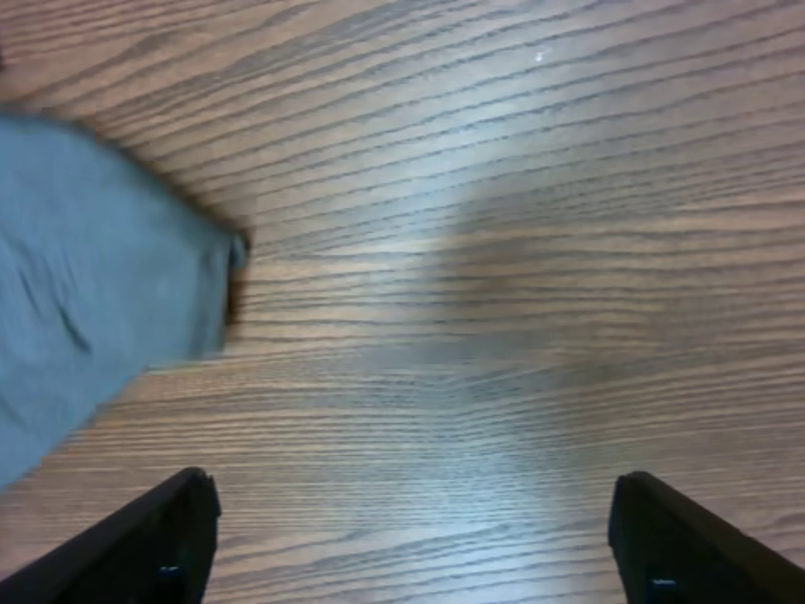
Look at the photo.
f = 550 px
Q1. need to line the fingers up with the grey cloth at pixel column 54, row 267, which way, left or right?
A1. left

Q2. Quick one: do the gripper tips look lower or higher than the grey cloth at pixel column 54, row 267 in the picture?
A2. lower

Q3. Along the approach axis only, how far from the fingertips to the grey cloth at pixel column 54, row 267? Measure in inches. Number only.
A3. 8.2

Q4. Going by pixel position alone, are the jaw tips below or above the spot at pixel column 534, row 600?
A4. above

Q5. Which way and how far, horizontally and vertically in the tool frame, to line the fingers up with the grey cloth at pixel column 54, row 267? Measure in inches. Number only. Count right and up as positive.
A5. [-7.9, -1.5]

